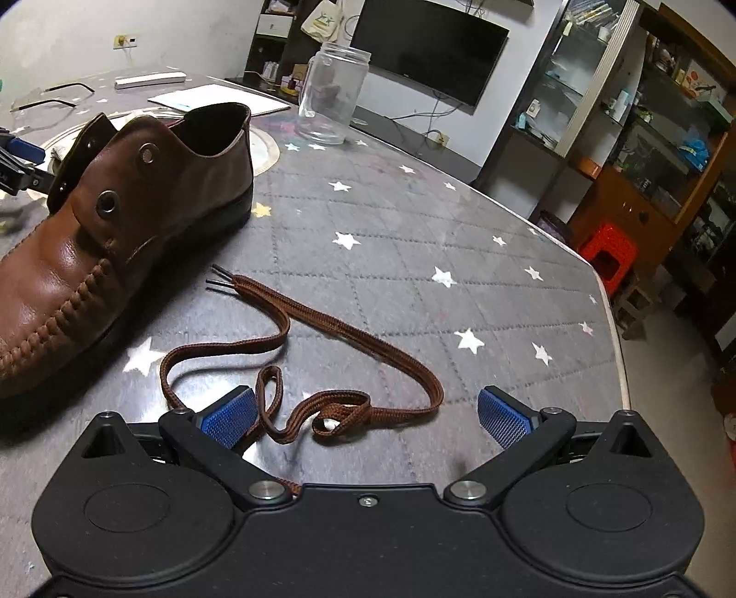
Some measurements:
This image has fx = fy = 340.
The counter at pixel (414, 239) has a depth from the camera of 31.3 centimetres.
The 3D distance between the spot at (438, 47) and the counter at pixel (414, 239) comes to 220.9 centimetres.
In this photo, of the spot at (457, 173) and the spot at (424, 112), the one closer to the camera is the spot at (457, 173).
The vector from the spot at (171, 157) to the spot at (600, 60) has a length of 197.9 centimetres.
The distance from the spot at (606, 383) to the spot at (457, 173) is 175.5 centimetres.
Looking at the spot at (438, 47) and the spot at (606, 383), the camera sits closer to the spot at (606, 383).
